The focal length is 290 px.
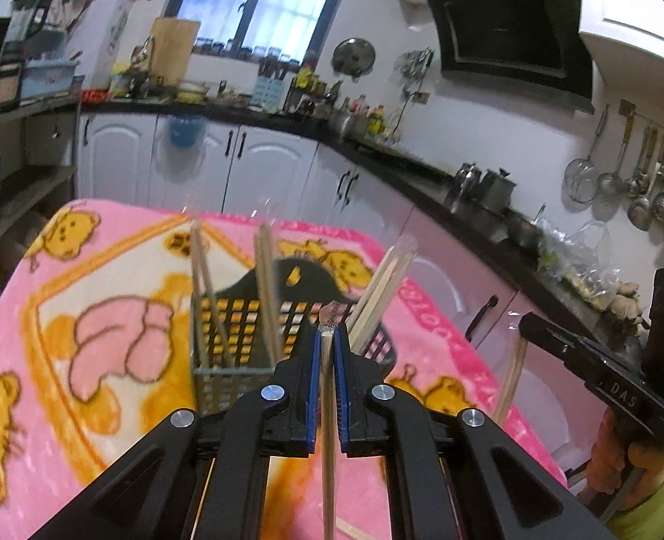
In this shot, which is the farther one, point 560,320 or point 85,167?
point 85,167

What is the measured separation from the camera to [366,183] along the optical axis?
3.253 ft

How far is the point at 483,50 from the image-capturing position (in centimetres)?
89.1

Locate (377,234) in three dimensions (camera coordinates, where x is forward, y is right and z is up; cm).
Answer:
(91.9, 14.7, 11.5)

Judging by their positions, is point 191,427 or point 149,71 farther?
point 149,71

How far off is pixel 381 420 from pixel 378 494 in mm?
248

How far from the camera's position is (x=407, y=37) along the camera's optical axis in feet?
5.071

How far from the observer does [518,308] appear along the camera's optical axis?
47.1 centimetres

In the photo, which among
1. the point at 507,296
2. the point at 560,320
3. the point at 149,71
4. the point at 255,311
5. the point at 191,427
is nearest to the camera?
the point at 191,427

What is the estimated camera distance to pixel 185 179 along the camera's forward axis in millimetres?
1243

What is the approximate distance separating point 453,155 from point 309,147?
2.412 ft

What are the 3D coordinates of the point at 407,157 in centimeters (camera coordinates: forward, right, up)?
(106.3, 30.3, 44.7)

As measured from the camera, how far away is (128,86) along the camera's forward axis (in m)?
1.067

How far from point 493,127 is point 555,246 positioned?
87.5 centimetres

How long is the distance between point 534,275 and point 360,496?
1.496 feet

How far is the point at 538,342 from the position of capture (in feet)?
0.502

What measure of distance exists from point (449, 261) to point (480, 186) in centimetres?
54.2

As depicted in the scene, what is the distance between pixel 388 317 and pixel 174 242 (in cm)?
41.1

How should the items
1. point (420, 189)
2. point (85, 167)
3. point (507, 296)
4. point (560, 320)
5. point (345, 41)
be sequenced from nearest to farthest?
1. point (560, 320)
2. point (507, 296)
3. point (420, 189)
4. point (85, 167)
5. point (345, 41)

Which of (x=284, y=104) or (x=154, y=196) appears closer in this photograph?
(x=154, y=196)

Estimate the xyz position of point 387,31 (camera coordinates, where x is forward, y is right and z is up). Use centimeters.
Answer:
(152.2, 41.7, 171.4)

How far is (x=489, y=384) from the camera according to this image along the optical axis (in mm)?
418

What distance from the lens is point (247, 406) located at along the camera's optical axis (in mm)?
69
